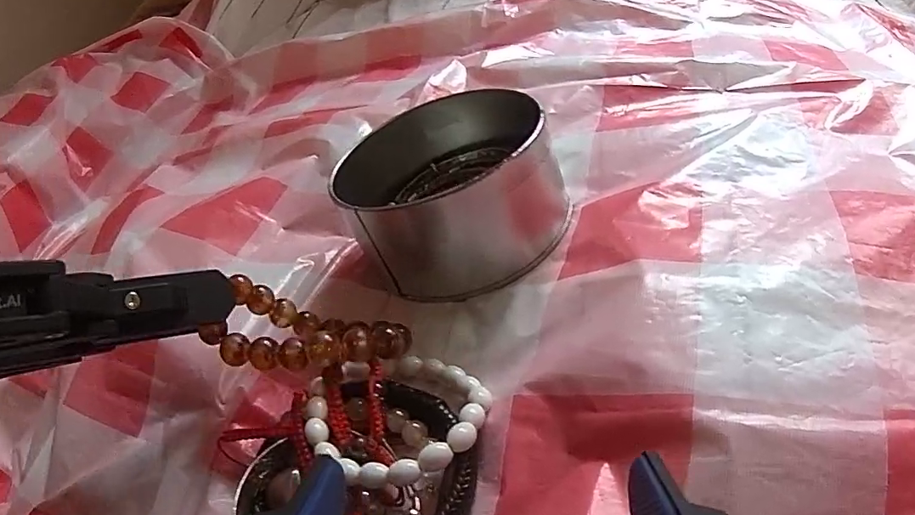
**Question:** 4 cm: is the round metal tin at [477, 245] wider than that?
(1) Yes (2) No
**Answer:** 1

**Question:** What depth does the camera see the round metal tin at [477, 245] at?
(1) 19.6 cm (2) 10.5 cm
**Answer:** 1

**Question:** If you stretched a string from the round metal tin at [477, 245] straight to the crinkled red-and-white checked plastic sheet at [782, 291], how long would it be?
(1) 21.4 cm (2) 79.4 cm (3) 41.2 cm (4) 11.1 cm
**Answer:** 4

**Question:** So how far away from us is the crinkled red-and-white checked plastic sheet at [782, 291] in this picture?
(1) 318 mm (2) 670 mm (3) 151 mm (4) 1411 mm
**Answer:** 3

